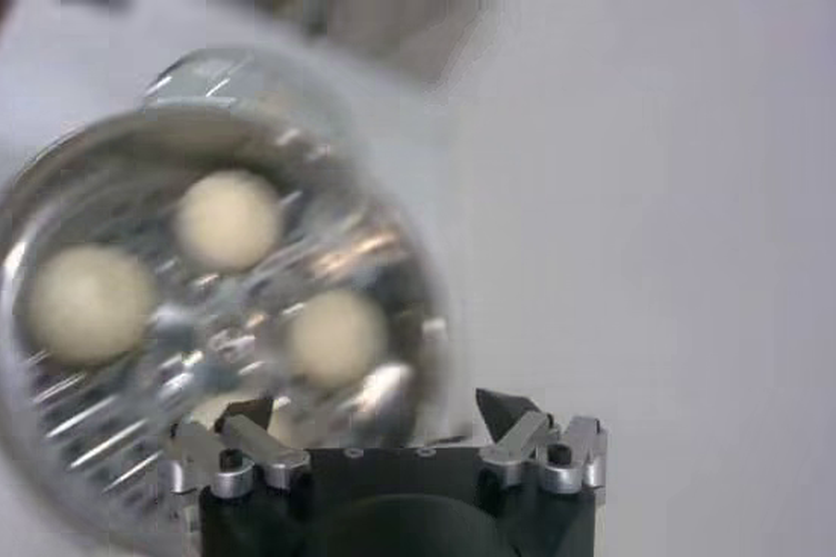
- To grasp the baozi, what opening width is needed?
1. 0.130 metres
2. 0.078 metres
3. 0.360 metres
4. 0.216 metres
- 2
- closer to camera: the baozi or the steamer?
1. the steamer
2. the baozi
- 1
